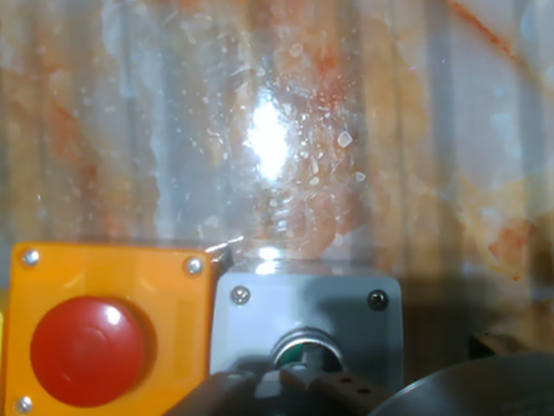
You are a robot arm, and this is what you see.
> Could you estimate how much farther pixel (327, 128) is from the camera than pixel (376, 335)? A rough figure will do.
3 inches
> how far away is pixel (495, 314) from the camera in this shot
(A) 11 inches
(B) 19 inches
(A)
> Say the depth of pixel (378, 39).
(A) 18 inches
(B) 29 inches
(C) 46 inches
(D) 11 inches
(D)
> How distant is pixel (495, 314) from pixel (179, 319)?
(A) 3 inches
(B) 2 inches
(C) 12 inches
(D) 6 inches
(D)
> how far is pixel (327, 128) from pixel (376, 335) in real life
(A) 7 inches
(B) 10 inches
(C) 5 inches
(C)
> Does pixel (25, 174) appear closer to the camera than pixel (179, 319) in this picture?
(A) No
(B) Yes
(A)
